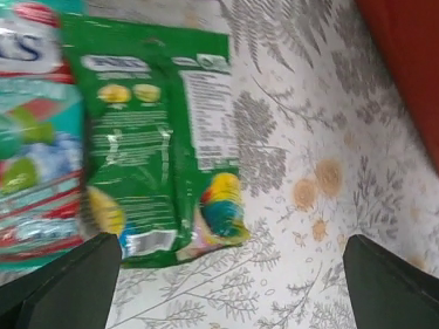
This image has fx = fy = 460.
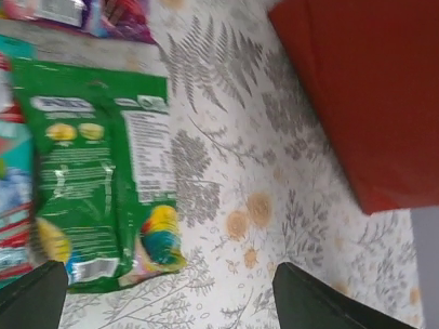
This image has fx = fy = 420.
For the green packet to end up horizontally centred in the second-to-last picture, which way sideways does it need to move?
right
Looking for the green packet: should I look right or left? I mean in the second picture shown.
left
